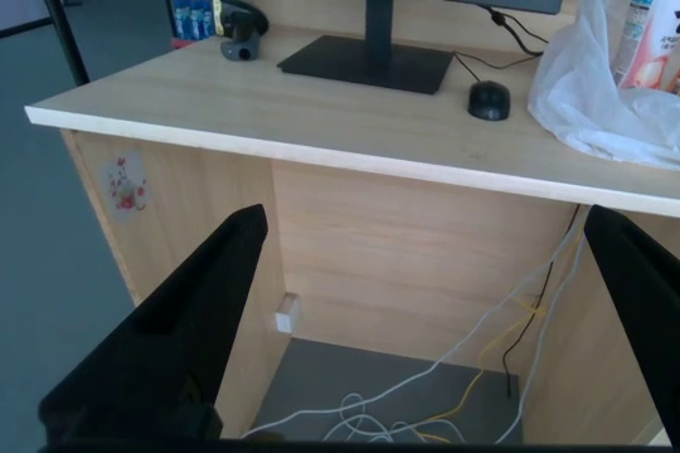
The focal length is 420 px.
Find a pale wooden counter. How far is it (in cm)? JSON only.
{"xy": [311, 120], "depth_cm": 45.7}
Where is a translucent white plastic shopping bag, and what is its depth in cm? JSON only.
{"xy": [626, 113], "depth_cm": 43.1}
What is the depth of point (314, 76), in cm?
57.3
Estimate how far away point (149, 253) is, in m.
0.62
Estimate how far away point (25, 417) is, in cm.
115.0
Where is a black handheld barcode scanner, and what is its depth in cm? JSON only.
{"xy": [242, 30], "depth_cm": 62.3}
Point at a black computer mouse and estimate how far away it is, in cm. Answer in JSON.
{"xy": [489, 102], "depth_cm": 50.7}
